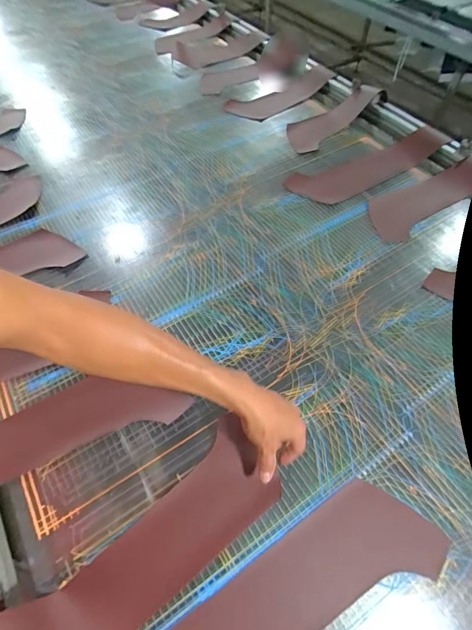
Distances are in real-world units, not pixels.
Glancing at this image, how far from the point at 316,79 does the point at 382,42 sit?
3.842ft

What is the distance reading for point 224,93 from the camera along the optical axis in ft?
3.625

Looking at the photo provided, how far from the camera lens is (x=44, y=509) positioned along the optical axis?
468 mm

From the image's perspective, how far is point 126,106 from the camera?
100.0 cm

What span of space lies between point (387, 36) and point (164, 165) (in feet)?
5.422

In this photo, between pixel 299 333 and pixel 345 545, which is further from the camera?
pixel 299 333

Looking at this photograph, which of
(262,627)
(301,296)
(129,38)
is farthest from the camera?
(129,38)

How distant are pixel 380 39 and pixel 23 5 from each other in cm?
165.0

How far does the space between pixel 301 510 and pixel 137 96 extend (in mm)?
1157

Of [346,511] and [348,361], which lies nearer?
[346,511]

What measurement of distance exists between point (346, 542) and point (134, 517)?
283mm

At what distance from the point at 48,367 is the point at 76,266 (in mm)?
224

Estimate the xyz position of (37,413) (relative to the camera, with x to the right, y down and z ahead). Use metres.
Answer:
(-0.310, 0.154, 0.538)

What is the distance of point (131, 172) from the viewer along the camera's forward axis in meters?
0.858

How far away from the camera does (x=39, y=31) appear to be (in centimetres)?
124.7

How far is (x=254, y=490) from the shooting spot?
484 millimetres

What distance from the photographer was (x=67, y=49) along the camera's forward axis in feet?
3.825

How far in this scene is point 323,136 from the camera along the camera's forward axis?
937mm

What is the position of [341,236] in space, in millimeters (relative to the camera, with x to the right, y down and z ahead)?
(228, -170, 747)

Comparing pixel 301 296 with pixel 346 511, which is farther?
pixel 301 296

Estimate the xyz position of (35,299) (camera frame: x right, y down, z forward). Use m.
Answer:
(-0.186, -0.014, 0.319)

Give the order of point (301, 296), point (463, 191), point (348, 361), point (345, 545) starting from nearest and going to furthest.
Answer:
point (345, 545), point (348, 361), point (301, 296), point (463, 191)

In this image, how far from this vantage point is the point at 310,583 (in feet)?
1.422
